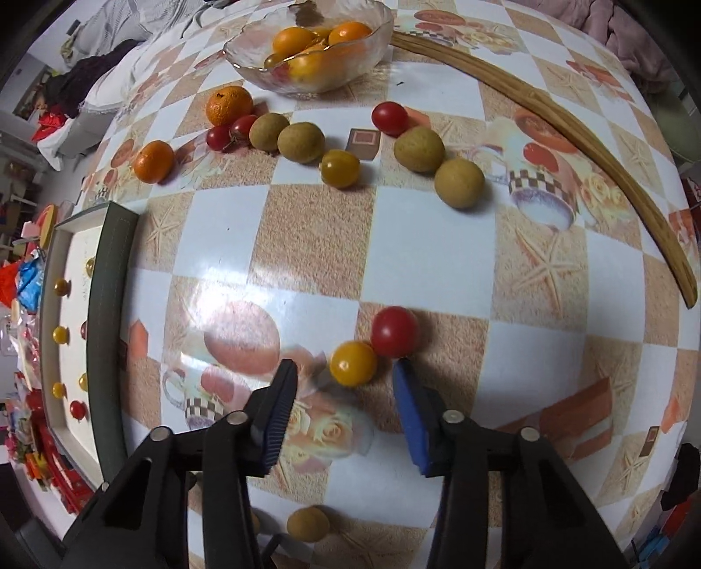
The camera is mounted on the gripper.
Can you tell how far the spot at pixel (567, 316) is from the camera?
4.3in
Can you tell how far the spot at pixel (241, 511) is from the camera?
1.7in
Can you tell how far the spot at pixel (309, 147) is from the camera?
5.2in
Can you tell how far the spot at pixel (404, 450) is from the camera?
4.7in
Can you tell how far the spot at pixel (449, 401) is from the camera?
4.7in
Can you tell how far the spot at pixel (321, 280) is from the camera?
5.5in
